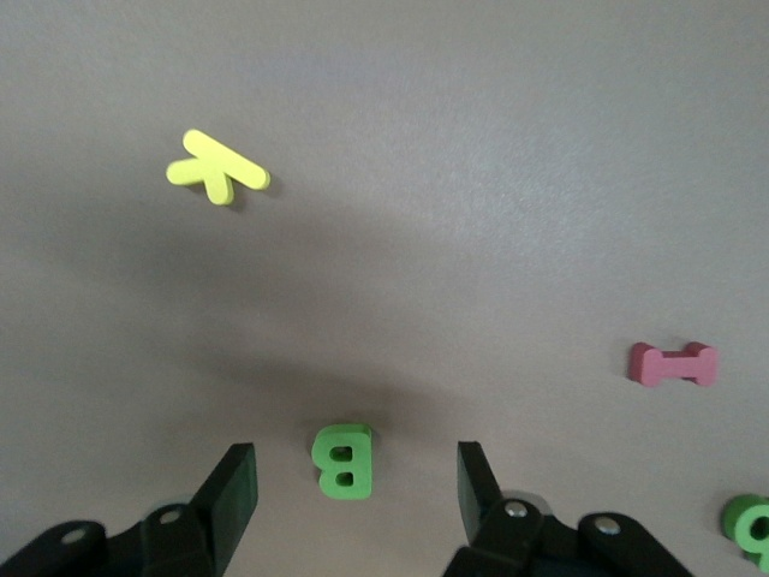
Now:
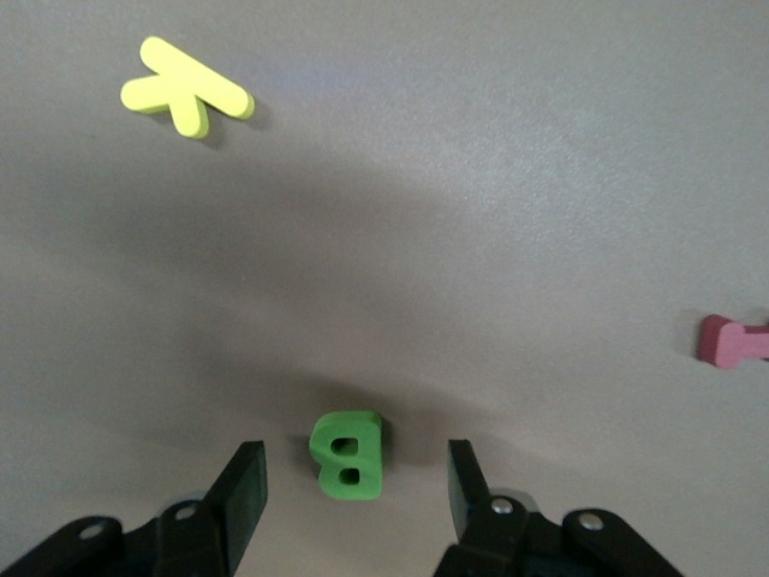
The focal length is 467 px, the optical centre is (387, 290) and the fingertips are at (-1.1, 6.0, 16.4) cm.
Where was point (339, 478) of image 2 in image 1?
[336, 480]
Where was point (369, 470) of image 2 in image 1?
[361, 474]
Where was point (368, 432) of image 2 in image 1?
[361, 441]
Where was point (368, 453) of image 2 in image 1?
[360, 460]
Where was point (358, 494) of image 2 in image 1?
[352, 494]
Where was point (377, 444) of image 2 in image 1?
[368, 451]
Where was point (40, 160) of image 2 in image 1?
[97, 220]
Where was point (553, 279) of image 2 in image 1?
[510, 314]
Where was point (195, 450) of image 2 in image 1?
[202, 443]
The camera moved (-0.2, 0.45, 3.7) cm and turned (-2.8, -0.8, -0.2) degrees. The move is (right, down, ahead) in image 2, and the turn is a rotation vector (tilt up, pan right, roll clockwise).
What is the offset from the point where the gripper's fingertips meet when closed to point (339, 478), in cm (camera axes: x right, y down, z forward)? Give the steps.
In image 1: (336, 480)
Lens distortion: small
Corrected for the turn = (336, 480) rotated by (2.8, 0.8, 0.2) degrees = (343, 453)
Parallax in y = 453 - 478 = -25 px
Pixels from centre = 453 - 290 = 163 px
Depth = (focal length · move down - pixels from centre · move ahead) / parallax = (467 · 0.45 - 163 · 3.7) / (-25) = (210.15 - 603.1) / (-25) = -392.95 / (-25) = 15.7 cm
Right of the camera = (x - centre x) · depth / focal length = (339 - 387) · 15.7 / 467 = -1.6 cm
Down from the camera = (y - centre y) · depth / focal length = (478 - 290) · 15.7 / 467 = 6.3 cm
Offset = (right, down, depth) - fingertips = (-1.6, 6.3, 15.7) - (-1.1, 6.0, 16.4) = (-0.5, 0.3, -0.7) cm
Would the fingertips close on that exact spot? yes
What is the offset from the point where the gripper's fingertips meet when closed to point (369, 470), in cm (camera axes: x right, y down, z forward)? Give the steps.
In image 1: (361, 474)
Lens distortion: small
Corrected for the turn = (361, 474) rotated by (2.8, 0.8, 0.2) degrees = (367, 448)
Parallax in y = 448 - 470 = -22 px
Pixels from centre = 448 - 290 = 158 px
Depth = (focal length · move down - pixels from centre · move ahead) / parallax = (467 · 0.45 - 158 · 3.7) / (-22) = (210.15 - 584.6) / (-22) = -374.45 / (-22) = 17.0 cm
Right of the camera = (x - centre x) · depth / focal length = (369 - 387) · 17.0 / 467 = -0.7 cm
Down from the camera = (y - centre y) · depth / focal length = (470 - 290) · 17.0 / 467 = 6.6 cm
Offset = (right, down, depth) - fingertips = (-0.7, 6.6, 17.0) - (-1.1, 6.0, 16.4) = (0.4, 0.6, 0.6) cm
Would the fingertips close on that exact spot? maybe
